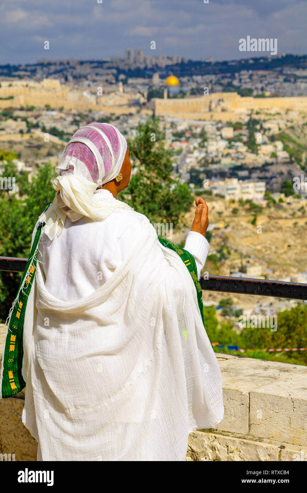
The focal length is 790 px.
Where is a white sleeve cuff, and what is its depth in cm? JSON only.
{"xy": [197, 246], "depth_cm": 268.2}
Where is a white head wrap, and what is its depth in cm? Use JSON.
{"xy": [85, 177], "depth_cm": 244.2}
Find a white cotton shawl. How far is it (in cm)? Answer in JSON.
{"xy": [121, 365], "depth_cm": 244.8}
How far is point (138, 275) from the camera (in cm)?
240.5
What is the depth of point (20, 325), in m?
2.644
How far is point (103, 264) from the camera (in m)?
2.409
